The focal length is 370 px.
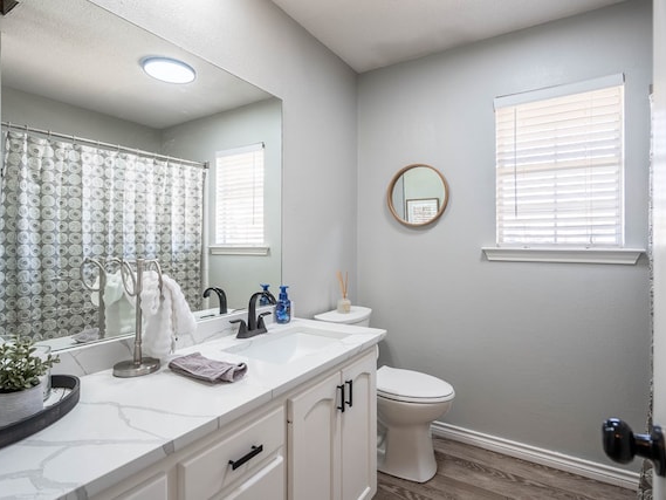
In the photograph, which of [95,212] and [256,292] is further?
[256,292]

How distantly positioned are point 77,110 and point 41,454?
41.1 inches

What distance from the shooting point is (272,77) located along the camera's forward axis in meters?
1.96

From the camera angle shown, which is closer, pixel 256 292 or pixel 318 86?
pixel 256 292

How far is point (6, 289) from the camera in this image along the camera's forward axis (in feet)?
3.59

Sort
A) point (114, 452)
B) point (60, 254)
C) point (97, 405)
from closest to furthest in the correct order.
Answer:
point (114, 452) < point (97, 405) < point (60, 254)

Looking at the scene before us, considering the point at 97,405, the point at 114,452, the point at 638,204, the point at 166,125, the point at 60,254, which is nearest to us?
the point at 114,452

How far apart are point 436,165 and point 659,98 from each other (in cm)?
183

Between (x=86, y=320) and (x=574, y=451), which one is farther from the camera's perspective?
(x=574, y=451)

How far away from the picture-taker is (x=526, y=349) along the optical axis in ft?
7.01

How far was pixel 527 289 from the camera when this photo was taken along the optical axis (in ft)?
6.98

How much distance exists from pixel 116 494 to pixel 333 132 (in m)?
2.15

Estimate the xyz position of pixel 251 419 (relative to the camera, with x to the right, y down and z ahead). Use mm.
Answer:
(-226, 470, 1033)

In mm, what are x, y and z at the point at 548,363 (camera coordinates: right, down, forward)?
(1231, 647, 2080)

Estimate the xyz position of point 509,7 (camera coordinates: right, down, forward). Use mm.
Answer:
(943, -1290, 1946)

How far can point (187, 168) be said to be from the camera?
1.61 meters

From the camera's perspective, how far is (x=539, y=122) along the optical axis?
6.84ft

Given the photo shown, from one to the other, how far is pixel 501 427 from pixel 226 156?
2195 millimetres

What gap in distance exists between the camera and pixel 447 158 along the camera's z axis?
2.34 m

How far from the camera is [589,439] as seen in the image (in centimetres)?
197

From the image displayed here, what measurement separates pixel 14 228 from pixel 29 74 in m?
0.47

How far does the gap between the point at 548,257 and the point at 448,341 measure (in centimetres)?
79

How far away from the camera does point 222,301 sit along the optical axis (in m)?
1.75
